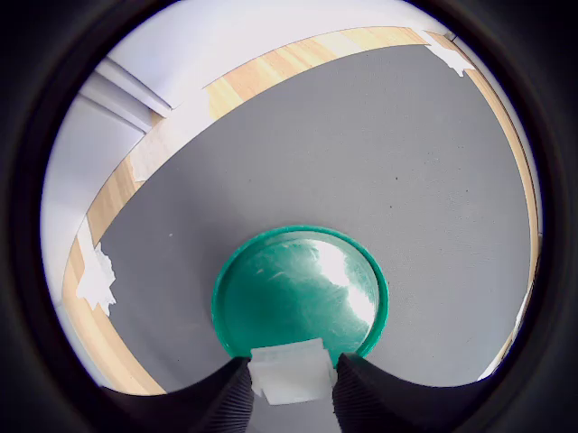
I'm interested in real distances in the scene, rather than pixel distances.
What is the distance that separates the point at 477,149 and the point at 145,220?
0.729 ft

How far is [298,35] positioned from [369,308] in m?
0.166

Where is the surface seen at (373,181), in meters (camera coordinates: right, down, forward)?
(0.040, -0.021, 0.119)

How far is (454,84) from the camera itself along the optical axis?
117 mm

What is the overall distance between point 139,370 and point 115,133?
0.579 ft

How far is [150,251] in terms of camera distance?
0.395 feet

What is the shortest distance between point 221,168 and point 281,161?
0.097 ft

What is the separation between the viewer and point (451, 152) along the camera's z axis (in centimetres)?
11.8

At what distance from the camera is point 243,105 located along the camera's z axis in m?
0.120

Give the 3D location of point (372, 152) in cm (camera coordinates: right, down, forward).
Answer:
(4.0, -3.6, 11.9)

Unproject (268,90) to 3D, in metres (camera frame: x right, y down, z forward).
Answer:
(-0.012, -0.072, 0.120)

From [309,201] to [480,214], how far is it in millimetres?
119

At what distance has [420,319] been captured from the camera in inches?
4.64

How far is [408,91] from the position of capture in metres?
0.118

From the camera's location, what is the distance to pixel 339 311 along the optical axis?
0.377ft

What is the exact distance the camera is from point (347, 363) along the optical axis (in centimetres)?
6.7

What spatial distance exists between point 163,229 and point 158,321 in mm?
58

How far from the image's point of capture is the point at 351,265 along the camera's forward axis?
11.5 cm
